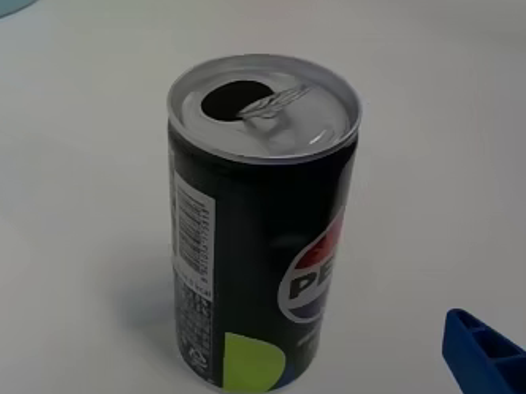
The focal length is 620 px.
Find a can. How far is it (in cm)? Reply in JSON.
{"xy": [260, 249], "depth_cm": 16.9}
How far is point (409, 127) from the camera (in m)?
0.340
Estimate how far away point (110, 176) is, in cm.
30.4
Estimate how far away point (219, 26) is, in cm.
43.6
